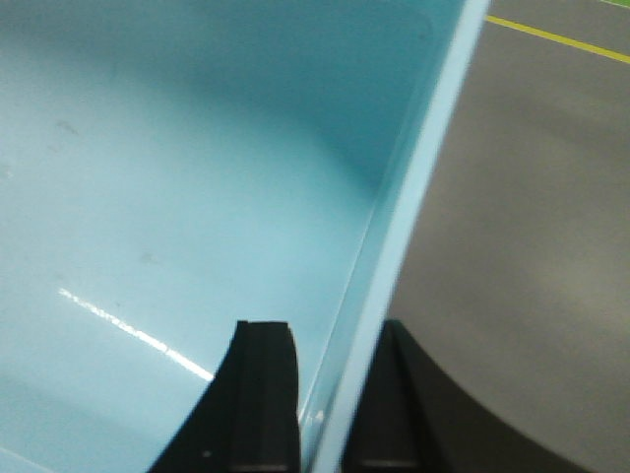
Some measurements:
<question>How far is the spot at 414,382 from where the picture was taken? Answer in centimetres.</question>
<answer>It's about 8.7cm away.</answer>
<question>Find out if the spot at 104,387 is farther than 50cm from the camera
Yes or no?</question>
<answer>No</answer>
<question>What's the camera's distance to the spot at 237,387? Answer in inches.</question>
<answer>Estimated at 3.4in.</answer>
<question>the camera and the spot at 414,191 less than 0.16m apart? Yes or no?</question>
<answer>Yes</answer>
